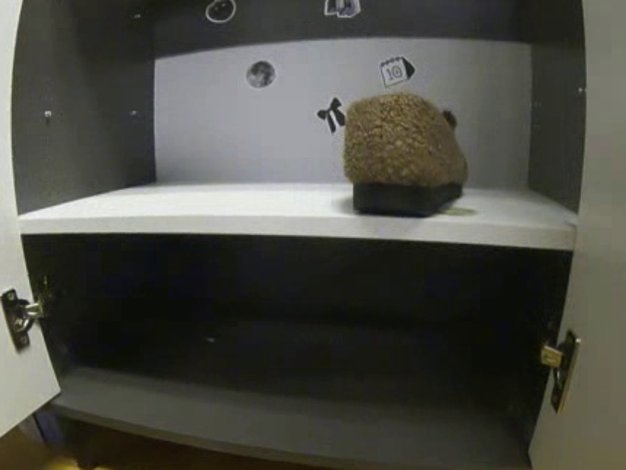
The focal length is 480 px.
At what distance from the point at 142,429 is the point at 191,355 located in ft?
0.43

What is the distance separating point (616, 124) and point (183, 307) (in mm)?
549

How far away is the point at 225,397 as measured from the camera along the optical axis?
0.38 meters

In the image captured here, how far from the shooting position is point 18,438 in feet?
1.49

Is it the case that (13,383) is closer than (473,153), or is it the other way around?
(13,383)

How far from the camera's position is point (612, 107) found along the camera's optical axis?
20.8 cm

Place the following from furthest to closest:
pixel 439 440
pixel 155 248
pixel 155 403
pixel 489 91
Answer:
pixel 155 248 → pixel 489 91 → pixel 155 403 → pixel 439 440

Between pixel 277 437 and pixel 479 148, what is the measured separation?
1.408 feet

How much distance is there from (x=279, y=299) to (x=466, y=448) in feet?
1.19

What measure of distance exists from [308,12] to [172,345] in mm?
488

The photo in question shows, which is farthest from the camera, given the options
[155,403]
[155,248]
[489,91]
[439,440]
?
[155,248]

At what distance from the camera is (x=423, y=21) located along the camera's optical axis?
51.1 centimetres

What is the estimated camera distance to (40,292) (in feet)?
1.28

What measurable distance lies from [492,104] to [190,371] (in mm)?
483

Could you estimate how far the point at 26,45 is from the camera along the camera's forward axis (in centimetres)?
36.7

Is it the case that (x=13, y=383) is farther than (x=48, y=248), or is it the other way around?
(x=48, y=248)

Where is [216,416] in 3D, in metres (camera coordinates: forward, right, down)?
(0.354, -0.084, 0.168)

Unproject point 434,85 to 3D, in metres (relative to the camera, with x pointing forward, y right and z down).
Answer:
(0.527, 0.141, -0.211)

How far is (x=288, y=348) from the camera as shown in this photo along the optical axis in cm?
47.8

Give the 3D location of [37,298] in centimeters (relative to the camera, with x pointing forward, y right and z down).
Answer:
(38.4, -26.5, 5.8)

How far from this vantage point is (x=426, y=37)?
51.5cm

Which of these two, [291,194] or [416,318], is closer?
[291,194]

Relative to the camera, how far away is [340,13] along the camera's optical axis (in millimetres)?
531
